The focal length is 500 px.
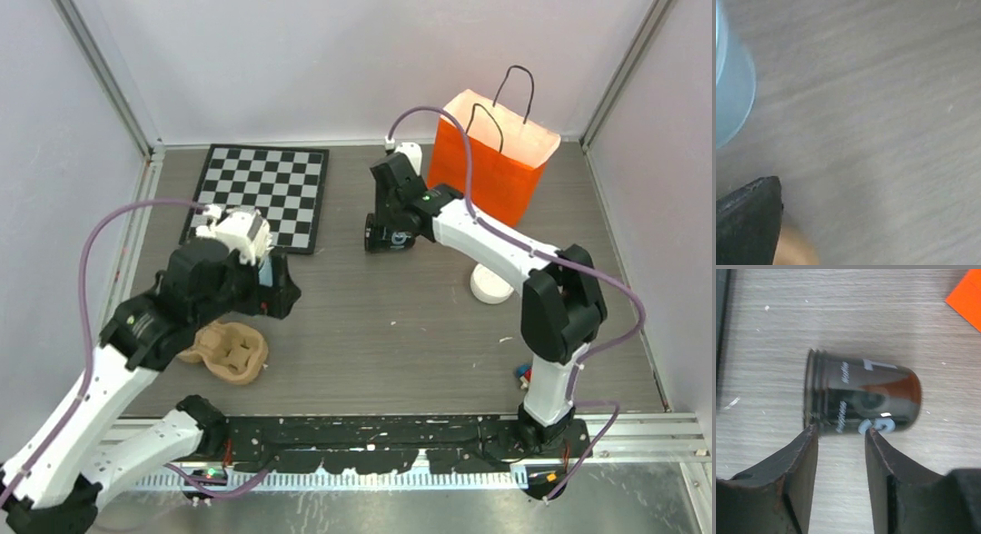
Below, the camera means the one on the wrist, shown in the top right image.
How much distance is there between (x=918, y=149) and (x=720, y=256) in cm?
29.3

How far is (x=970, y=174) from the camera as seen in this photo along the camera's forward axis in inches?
15.47

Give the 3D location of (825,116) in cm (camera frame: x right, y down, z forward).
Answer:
(-1.6, -1.2, 38.7)

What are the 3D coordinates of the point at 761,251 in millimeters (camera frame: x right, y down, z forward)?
(-22, 31, 135)

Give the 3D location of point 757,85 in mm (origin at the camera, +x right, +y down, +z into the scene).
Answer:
(-65, -35, 385)

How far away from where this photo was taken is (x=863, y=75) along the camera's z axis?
0.392m

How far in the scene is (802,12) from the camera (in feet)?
1.283

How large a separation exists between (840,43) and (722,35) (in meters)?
0.160

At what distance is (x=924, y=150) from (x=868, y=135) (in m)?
0.046

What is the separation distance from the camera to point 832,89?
0.389 metres

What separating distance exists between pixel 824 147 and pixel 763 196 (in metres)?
0.250

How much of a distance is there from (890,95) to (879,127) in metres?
0.027

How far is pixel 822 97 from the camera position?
0.388 m

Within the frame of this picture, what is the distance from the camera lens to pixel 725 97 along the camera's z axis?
0.925ft

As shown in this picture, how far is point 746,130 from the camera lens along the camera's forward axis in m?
0.382

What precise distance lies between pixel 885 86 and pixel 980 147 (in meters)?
0.091

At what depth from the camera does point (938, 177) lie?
391 millimetres

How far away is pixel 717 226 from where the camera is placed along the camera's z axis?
0.357ft
